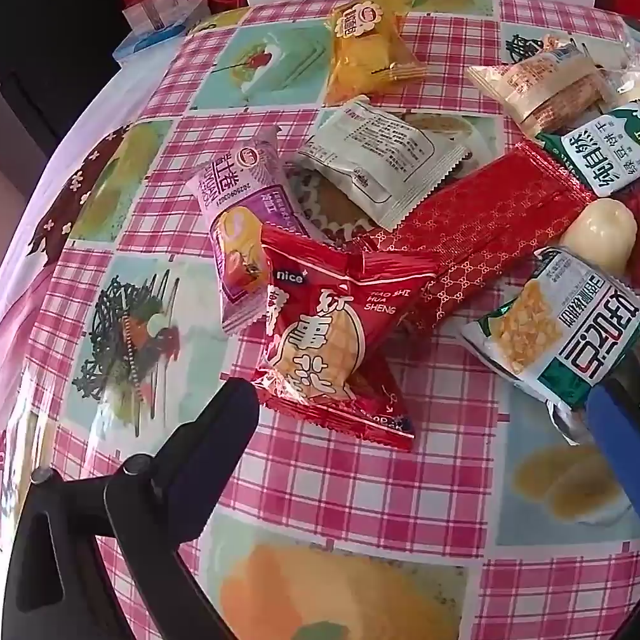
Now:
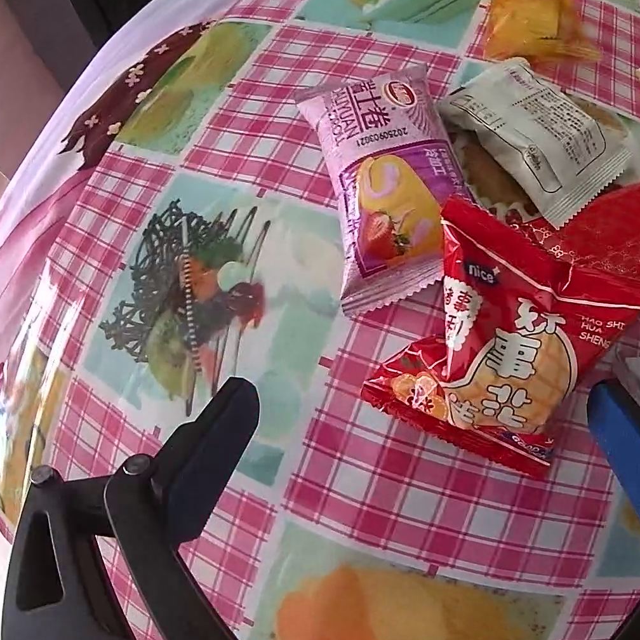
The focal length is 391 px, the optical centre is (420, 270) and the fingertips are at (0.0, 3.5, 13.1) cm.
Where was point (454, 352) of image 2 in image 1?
[269, 337]
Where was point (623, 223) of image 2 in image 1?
[458, 211]
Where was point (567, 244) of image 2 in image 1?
[401, 241]
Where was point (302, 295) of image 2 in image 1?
[205, 329]
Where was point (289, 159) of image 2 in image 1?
[190, 227]
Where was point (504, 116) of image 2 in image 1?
[337, 151]
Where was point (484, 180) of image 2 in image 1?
[333, 207]
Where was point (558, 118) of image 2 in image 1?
[384, 138]
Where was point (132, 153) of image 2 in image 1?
[82, 246]
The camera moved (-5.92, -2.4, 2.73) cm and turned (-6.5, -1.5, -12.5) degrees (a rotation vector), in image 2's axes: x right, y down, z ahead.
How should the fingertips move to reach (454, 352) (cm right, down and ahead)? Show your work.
Match in image 1: (269, 337)
Lens distortion: small
Without the rotation = (269, 337) rotated by (6.5, 1.5, 12.5) degrees = (276, 260)
Parallax in x = 276 - 454 = -178 px
Pixels from centre = 276 - 420 = -144 px
Depth = (focal length * move right - pixels from centre * move ahead) / parallax = (391 * (-5.92) - (-144) * 2.73) / (-178) = (-2314.72 - (-393.12)) / (-178) = -1921.6 / (-178) = 10.8 cm
Right of the camera = (x - centre x) * depth / focal length = (454 - 420) * 10.8 / 391 = 0.9 cm
Down from the camera = (y - centre y) * depth / focal length = (352 - 270) * 10.8 / 391 = 2.3 cm
From the fingertips = (right, down, depth) - fingertips = (0.9, 2.3, 10.8) - (0.0, 3.5, 13.1) = (0.9, -1.2, -2.3) cm
Between the fingers? maybe
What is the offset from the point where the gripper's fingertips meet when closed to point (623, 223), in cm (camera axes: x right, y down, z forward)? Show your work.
Match in image 1: (458, 211)
Lens distortion: too large to triangulate
Depth by eye ~ 15.6 cm
Right of the camera ~ 9.0 cm
Down from the camera ~ -2.1 cm
From the fingertips = (right, down, depth) - fingertips = (9.0, -2.1, 15.6) - (0.0, 3.5, 13.1) = (9.0, -5.6, 2.5) cm
Between the fingers? no
